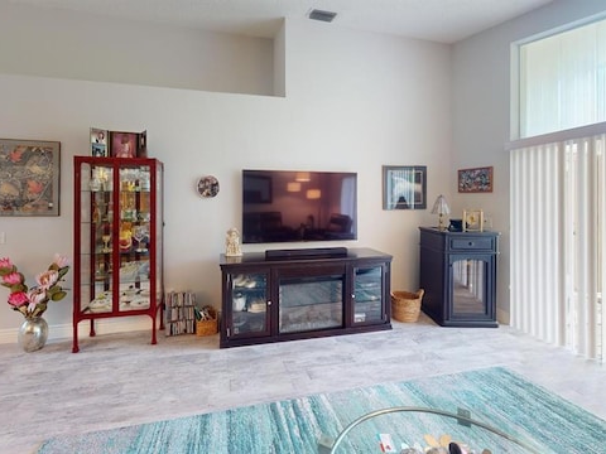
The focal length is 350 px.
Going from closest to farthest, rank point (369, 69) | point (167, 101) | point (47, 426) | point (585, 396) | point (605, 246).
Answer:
point (47, 426)
point (585, 396)
point (605, 246)
point (167, 101)
point (369, 69)

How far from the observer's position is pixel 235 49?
440 centimetres

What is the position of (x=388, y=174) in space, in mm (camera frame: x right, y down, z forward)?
(1067, -662, 4469)

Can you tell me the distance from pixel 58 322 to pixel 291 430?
2802mm

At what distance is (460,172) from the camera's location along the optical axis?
4.56 meters

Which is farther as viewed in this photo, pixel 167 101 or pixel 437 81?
pixel 437 81

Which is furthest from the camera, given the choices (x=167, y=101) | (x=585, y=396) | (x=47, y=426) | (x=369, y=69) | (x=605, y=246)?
(x=369, y=69)

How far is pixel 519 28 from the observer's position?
3.90 meters

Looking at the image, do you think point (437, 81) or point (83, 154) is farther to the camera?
point (437, 81)

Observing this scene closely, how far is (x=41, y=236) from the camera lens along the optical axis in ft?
11.2

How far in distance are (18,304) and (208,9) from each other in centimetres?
352

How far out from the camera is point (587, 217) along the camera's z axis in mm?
3250

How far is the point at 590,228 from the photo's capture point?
10.6ft

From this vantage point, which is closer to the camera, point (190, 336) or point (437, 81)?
point (190, 336)

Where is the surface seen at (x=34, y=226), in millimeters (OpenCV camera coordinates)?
(-2671, -7, 3384)

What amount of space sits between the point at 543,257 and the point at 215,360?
134 inches

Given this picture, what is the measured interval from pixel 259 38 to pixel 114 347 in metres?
3.96

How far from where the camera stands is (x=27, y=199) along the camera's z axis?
334 centimetres

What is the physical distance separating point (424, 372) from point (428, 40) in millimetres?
4024

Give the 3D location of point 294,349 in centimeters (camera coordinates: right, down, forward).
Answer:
(-8, 115, 327)

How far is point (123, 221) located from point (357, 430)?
2788 millimetres

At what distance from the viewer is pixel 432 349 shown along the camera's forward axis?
3318mm

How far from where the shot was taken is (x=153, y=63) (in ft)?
13.5
